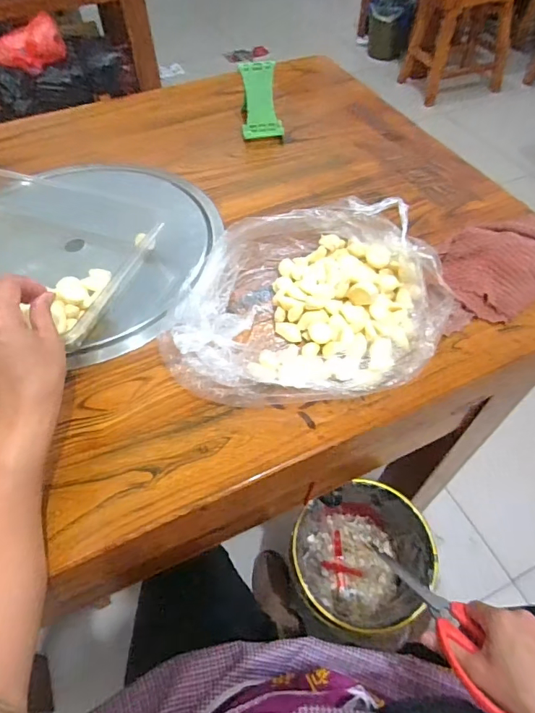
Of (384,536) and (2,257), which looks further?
(384,536)

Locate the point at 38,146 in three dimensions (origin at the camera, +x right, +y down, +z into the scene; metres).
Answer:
(-0.388, -0.356, 0.767)

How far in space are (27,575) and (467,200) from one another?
0.671 metres

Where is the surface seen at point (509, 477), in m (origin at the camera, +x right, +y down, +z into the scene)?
(0.736, 0.369, 1.379)

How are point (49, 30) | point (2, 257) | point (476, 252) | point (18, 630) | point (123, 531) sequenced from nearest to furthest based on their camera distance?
1. point (18, 630)
2. point (123, 531)
3. point (476, 252)
4. point (2, 257)
5. point (49, 30)

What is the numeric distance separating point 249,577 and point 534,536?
2.865 feet

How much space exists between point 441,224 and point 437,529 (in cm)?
89.3

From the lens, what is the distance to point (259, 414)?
0.451m

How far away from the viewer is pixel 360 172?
0.671 m

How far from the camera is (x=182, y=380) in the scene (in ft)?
1.485

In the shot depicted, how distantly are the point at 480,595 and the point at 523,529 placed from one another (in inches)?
12.02

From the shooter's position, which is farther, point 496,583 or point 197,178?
point 496,583

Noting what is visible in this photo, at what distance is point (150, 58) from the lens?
203.3 cm

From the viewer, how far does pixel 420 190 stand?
0.673 meters

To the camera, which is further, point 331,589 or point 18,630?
point 331,589

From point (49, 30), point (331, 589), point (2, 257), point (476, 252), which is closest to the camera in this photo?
point (476, 252)

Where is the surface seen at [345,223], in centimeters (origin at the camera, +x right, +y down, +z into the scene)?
(9.3, -15.7, 53.4)

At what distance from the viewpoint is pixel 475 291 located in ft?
1.695

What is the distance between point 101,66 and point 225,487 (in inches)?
73.22

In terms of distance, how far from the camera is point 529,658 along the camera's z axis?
1.247 ft

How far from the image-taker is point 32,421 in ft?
1.163

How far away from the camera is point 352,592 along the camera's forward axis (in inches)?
35.48

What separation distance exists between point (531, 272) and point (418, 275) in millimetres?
150
